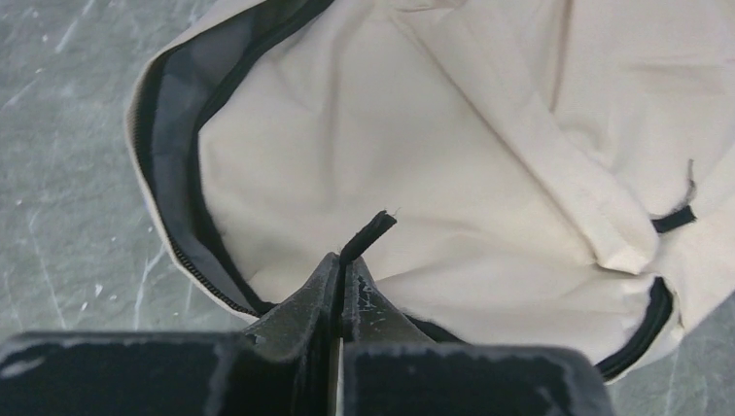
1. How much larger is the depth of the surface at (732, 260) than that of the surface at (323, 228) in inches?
The surface at (732, 260) is more remote from the camera than the surface at (323, 228) by 2.5 in.
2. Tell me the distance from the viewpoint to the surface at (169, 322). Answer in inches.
The surface at (169, 322) appears at a camera distance of 10.6 in.
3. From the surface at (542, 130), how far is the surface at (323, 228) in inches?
The distance from the surface at (542, 130) to the surface at (323, 228) is 5.4 in.
